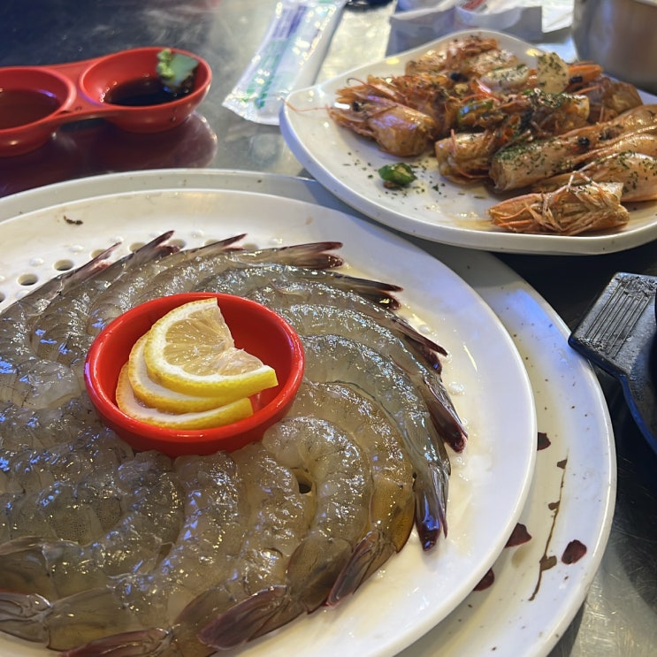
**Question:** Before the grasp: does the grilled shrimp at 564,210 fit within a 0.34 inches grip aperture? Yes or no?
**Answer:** no

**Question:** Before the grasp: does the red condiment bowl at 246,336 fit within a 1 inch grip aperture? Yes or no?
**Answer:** no

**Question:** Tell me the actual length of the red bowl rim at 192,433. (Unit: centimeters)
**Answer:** about 7.3 centimeters

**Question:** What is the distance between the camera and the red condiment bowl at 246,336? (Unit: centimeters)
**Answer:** about 37.0 centimeters

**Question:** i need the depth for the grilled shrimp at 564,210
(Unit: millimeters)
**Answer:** about 426 millimeters

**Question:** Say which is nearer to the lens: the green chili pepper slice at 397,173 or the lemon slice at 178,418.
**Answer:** the lemon slice

